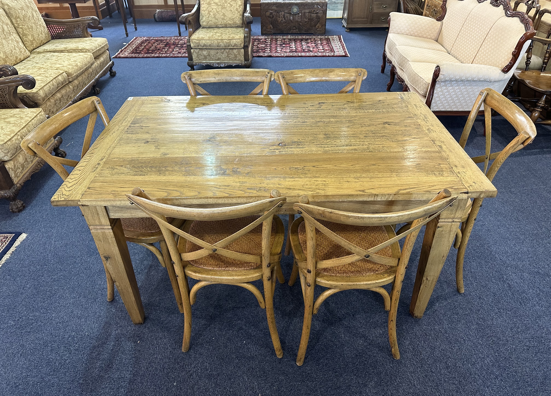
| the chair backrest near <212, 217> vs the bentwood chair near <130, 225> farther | bentwood chair |
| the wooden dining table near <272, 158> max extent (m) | 1.41 |
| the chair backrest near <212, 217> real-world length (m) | 0.40 |
